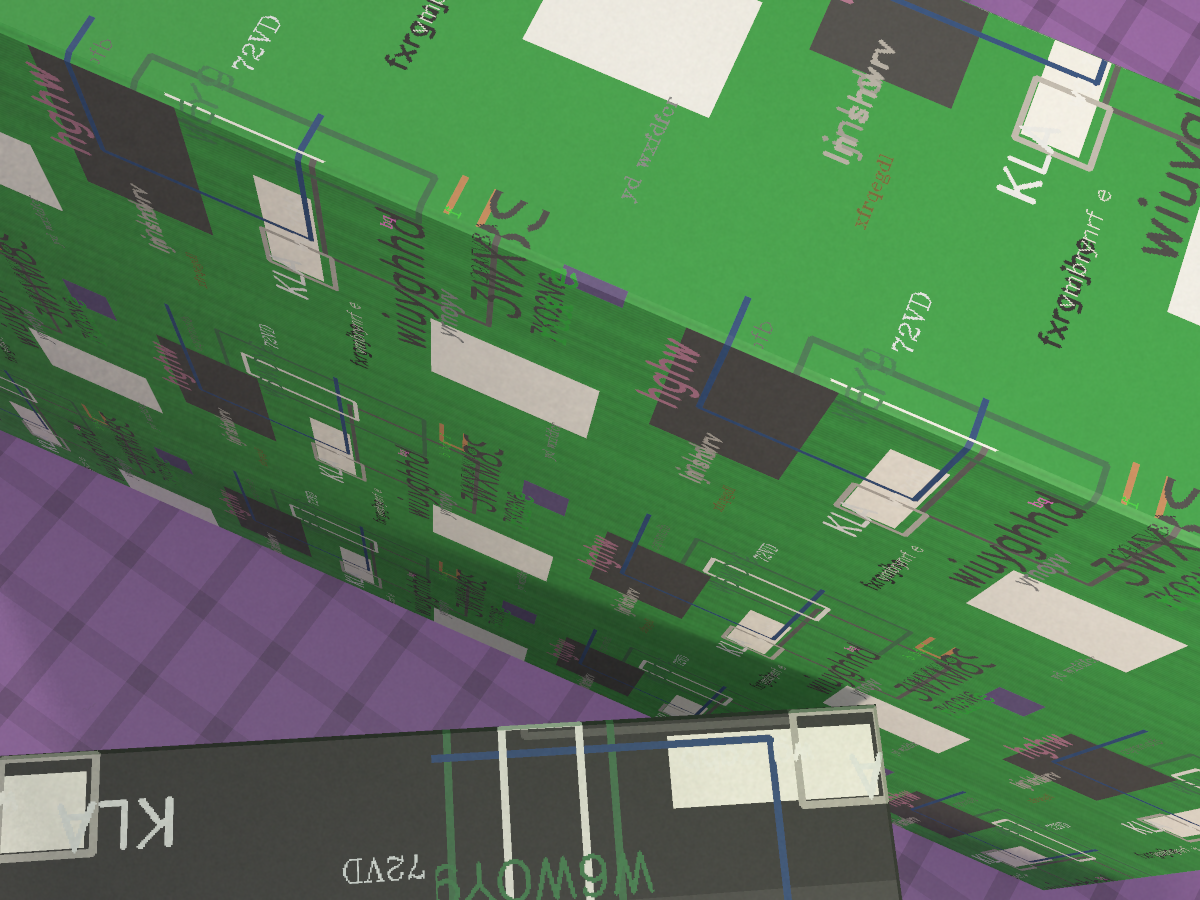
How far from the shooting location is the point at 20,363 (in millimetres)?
281

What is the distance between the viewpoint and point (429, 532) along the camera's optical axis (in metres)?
0.27

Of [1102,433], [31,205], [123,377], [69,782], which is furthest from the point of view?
[123,377]

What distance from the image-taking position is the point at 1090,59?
0.562 ft

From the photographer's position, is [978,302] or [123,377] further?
[123,377]

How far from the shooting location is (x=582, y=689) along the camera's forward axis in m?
0.34

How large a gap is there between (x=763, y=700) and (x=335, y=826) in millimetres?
89

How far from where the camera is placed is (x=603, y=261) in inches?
6.15

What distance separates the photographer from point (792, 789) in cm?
24.1

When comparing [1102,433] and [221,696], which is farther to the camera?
[221,696]

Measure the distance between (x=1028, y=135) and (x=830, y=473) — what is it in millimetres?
45

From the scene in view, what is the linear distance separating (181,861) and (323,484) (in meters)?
0.07

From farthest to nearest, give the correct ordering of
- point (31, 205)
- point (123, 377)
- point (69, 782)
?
point (123, 377) → point (69, 782) → point (31, 205)

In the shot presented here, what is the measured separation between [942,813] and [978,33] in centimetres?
18.5

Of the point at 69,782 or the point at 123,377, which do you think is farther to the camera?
the point at 123,377

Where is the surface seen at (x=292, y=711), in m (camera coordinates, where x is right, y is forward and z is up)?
(-0.069, 0.330, -0.059)

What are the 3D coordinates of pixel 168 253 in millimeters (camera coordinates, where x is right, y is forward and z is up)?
(-58, 197, 26)

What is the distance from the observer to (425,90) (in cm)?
16.1

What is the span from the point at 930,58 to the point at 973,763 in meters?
0.14

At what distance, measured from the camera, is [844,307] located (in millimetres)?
157

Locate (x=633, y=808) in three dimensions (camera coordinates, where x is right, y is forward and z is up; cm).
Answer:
(0.5, 23.8, -5.8)

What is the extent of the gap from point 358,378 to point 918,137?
0.287ft

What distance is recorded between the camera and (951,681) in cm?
22.6
